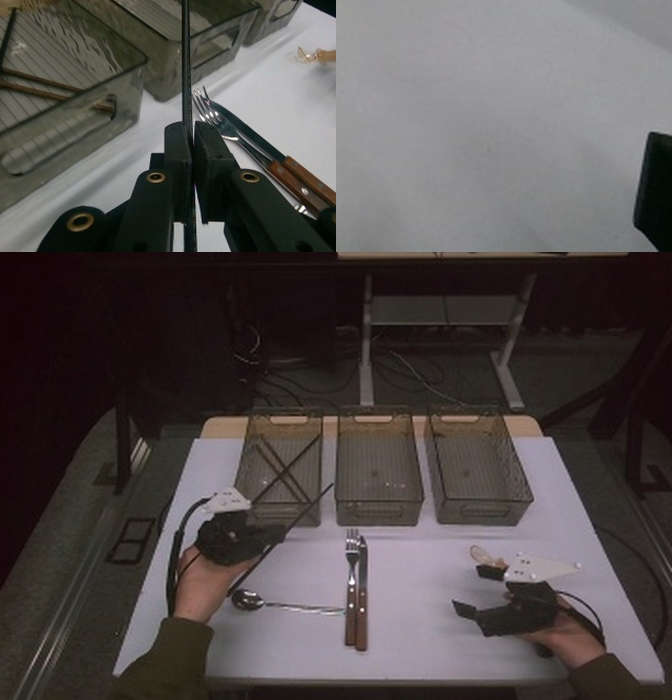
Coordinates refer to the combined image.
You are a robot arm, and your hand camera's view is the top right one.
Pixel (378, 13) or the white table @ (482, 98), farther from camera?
That's pixel (378, 13).
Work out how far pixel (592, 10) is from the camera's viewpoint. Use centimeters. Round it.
Maybe 20 centimeters.
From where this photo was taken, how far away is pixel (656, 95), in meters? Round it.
It's 0.17 meters away.
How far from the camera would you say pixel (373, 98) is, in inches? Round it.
The depth is 6 inches.
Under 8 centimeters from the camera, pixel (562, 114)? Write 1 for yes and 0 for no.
0
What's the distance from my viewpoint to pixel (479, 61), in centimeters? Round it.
That's 18 centimeters.
